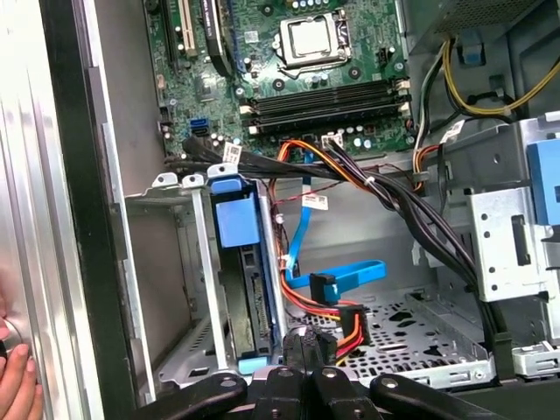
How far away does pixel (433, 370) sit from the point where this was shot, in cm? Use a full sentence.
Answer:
The z-distance from the camera to pixel (433, 370) is 18.7cm.
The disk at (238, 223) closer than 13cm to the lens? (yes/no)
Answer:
no
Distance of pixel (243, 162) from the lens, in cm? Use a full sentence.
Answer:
From the viewpoint of this photo, pixel (243, 162) is 27.4cm away.
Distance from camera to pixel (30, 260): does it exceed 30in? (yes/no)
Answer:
no
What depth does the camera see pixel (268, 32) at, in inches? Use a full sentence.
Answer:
The camera sees pixel (268, 32) at a depth of 13.3in.
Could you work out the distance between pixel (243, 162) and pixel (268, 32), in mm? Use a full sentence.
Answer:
Pixel (243, 162) and pixel (268, 32) are 153mm apart.
